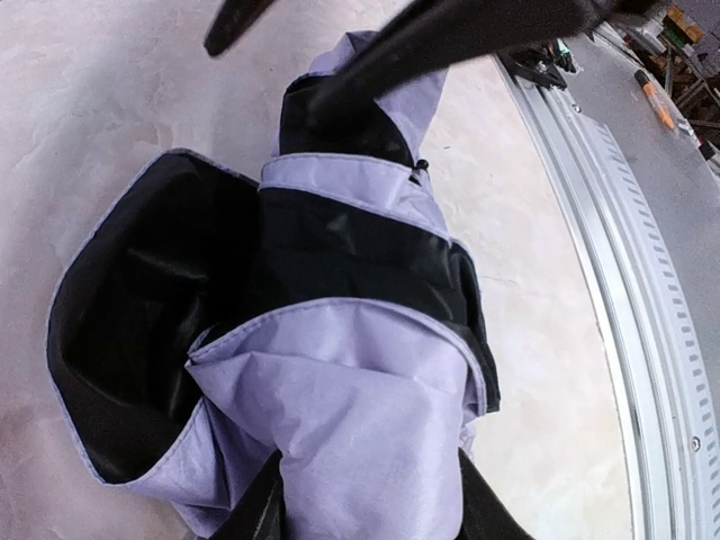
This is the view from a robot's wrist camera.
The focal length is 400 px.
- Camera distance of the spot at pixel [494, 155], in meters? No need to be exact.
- 0.21 m
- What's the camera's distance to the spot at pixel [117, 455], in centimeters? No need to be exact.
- 7 cm
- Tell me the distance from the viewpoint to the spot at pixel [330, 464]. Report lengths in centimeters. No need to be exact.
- 6 cm
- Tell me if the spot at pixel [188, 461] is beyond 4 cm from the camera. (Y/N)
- Y
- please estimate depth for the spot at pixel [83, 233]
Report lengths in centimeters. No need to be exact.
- 11 cm
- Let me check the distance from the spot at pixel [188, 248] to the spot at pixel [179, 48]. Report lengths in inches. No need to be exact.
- 5 in
